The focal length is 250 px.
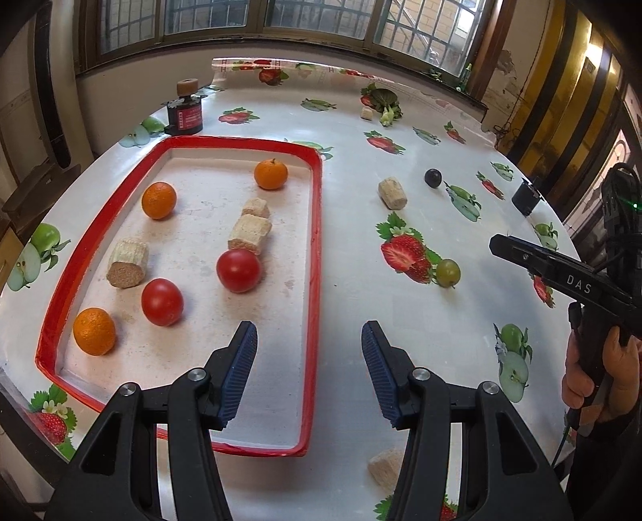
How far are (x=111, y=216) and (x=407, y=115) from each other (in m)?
0.678

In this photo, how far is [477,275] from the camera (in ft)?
0.785

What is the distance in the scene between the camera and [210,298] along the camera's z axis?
0.569 feet

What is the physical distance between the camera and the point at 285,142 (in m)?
0.270

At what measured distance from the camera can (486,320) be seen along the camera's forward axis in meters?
0.204

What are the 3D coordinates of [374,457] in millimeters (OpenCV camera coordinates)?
(44, 131, 123)

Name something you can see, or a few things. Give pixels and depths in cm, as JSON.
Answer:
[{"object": "red-rimmed tray", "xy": [317, 257], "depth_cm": 17.9}, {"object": "green grape", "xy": [448, 273], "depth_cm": 20.7}, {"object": "red label", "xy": [185, 116], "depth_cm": 29.4}]

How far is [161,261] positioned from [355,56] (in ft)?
4.423

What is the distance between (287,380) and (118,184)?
11.64 inches

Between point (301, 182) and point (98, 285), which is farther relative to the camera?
point (301, 182)

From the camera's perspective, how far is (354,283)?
205 mm

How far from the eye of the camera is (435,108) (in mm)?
535

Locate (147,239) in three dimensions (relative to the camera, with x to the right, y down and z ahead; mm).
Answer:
(-149, -22, 194)

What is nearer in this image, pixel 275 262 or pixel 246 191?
pixel 275 262

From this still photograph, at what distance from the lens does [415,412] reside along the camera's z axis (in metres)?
0.062

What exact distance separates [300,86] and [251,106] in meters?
0.182

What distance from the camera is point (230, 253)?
0.169 meters

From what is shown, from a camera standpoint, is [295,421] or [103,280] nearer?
[295,421]
